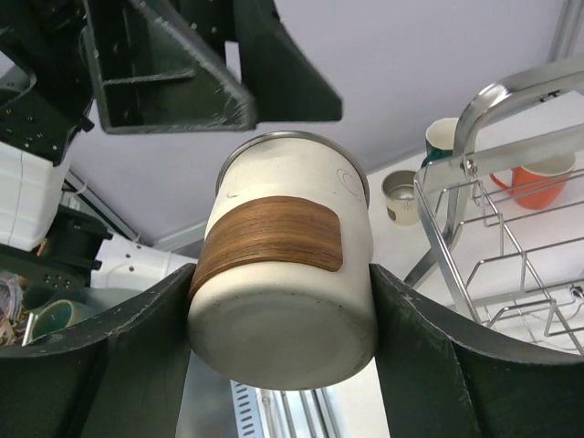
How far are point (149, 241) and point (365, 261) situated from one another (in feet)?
2.674

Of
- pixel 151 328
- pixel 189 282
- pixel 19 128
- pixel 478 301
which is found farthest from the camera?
pixel 478 301

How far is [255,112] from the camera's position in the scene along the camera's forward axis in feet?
0.470

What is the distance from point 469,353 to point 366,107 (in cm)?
73.0

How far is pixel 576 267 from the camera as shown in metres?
0.554

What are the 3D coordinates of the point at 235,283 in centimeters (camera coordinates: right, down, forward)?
(-1.6, 1.7, 10.2)

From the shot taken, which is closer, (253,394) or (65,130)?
(65,130)

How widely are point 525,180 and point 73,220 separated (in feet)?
2.223

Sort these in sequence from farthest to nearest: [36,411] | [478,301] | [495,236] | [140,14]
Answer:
[495,236]
[478,301]
[140,14]
[36,411]

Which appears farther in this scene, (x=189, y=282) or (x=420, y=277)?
(x=420, y=277)

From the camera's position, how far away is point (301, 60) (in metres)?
0.195

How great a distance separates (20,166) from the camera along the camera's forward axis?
0.306 m

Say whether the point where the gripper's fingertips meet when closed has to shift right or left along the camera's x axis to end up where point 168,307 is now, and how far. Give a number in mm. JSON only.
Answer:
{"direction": "left", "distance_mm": 34}

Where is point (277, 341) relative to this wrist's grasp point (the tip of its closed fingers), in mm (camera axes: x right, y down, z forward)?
(-1, 18, -37)

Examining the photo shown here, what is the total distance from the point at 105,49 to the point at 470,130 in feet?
0.793

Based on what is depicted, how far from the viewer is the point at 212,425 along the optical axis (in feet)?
1.867

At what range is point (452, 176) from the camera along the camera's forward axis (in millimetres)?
291

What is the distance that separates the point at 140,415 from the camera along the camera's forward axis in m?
0.089

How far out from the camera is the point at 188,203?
80.4 cm

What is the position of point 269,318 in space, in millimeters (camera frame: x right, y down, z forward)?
(-7, 29, 106)

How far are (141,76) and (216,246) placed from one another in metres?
0.103

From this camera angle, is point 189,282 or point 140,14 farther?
point 140,14

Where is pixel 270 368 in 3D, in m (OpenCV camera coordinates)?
(-0.007, 0.049, 0.120)

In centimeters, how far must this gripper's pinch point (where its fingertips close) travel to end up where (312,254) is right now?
4.5

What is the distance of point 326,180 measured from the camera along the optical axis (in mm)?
139

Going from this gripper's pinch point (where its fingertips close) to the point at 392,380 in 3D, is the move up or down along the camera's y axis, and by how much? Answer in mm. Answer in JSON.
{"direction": "down", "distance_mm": 30}

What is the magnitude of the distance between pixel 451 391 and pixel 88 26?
19.3 centimetres
